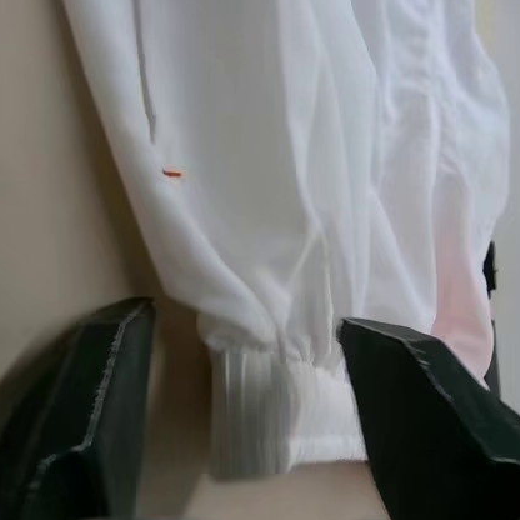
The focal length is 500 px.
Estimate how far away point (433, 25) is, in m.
0.223
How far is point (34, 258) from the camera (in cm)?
8.3
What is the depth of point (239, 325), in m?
0.098
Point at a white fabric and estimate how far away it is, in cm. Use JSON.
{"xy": [300, 93], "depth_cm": 11.7}
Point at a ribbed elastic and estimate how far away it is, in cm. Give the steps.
Location: (284, 413)
Opposite edges: (288, 360), (288, 469)
Span in the image = 469 - 360 = 109 px
Physical span ≈ 2.4 cm
Distance = focal length × physical span / span in the image = 500 × 2.4 / 109 = 11.0 cm
